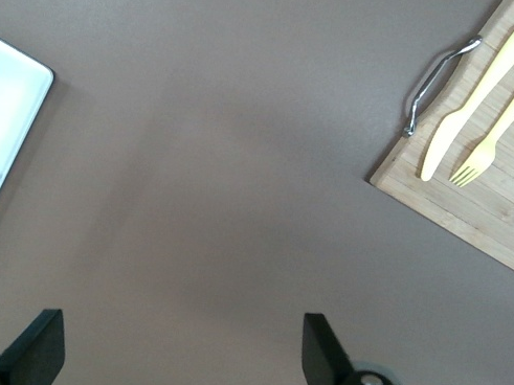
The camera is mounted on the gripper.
Q1. How far apart sideways are the gripper tips and the cutting board at <493, 213>, and in what direction? (Unit: centimeters) Roughly is fine. Spell it out.
A1. thirty-three centimetres to the right

Q2. How far to go forward till I'm level with the cutting board at <493, 213>? (Unit: centimeters) Roughly is fine. Spell it out.
A2. twenty-nine centimetres

